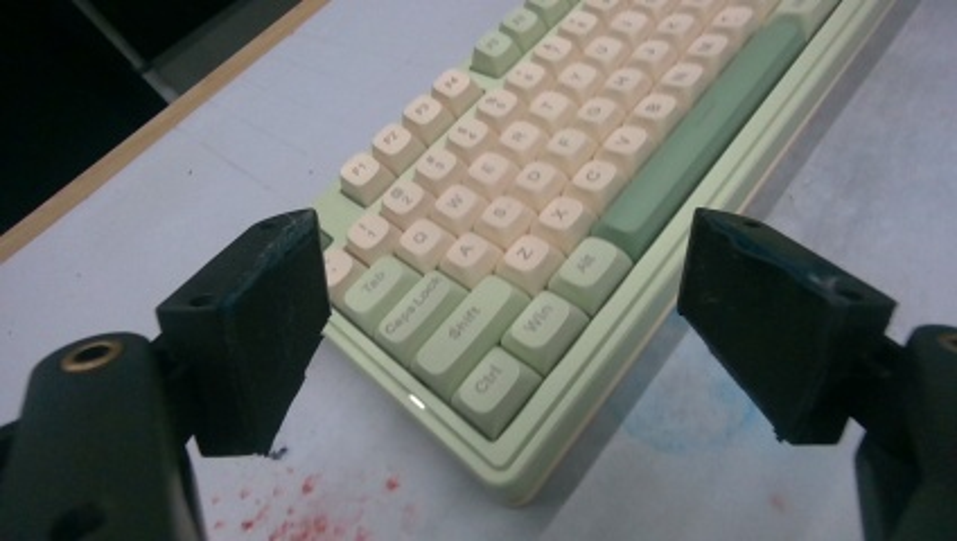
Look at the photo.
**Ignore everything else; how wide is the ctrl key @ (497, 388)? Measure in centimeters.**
2.1 centimeters

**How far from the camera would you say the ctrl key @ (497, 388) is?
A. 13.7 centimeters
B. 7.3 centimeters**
A

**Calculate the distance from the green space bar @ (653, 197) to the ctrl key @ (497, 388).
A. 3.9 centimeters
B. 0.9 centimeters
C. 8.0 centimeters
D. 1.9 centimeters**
C

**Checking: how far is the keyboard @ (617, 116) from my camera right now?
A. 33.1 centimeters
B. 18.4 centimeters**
B

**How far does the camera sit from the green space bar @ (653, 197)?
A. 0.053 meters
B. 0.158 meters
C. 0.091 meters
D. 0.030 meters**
B

